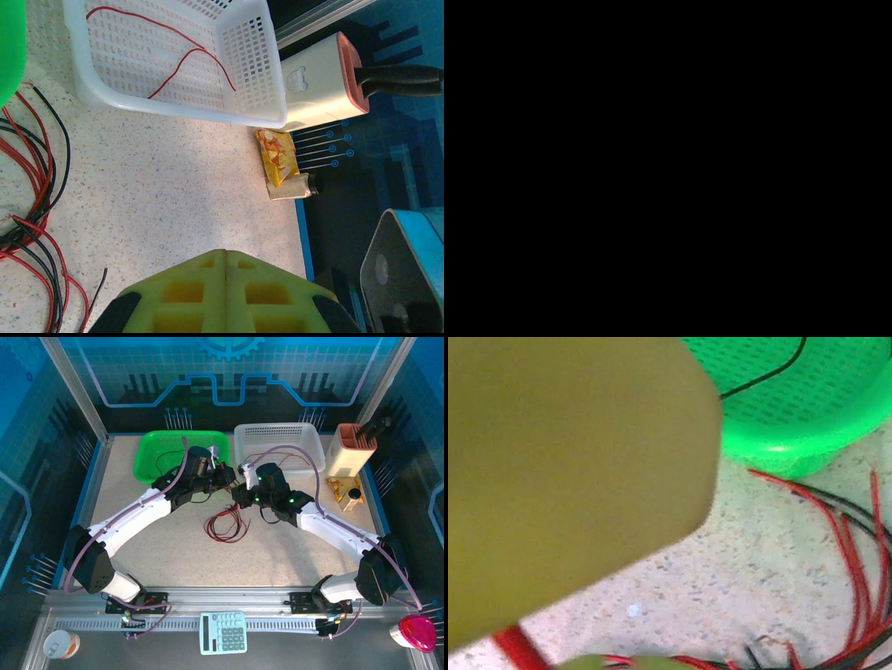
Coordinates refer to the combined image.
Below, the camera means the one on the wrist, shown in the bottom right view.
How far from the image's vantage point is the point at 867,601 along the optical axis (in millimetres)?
286

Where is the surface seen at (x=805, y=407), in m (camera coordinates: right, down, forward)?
(0.090, -0.064, 0.349)

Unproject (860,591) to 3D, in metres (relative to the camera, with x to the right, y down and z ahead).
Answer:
(0.103, 0.048, 0.291)

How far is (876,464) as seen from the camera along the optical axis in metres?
0.324

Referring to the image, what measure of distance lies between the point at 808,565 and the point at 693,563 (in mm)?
68

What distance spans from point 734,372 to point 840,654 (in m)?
0.205

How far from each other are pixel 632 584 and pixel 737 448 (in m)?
0.124

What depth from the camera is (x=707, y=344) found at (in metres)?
0.395

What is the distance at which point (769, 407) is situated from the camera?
1.165 feet

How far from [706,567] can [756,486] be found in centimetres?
6.3

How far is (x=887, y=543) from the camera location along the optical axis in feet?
0.986

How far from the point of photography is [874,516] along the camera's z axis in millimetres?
305

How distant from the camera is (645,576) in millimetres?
324

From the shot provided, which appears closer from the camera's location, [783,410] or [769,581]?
[769,581]

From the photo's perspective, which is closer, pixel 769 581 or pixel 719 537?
pixel 769 581

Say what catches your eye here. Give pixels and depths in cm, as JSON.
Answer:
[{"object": "speckled table", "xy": [765, 526], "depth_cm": 32.2}, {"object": "green basket", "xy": [817, 429], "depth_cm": 23.4}]

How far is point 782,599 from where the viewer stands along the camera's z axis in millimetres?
299
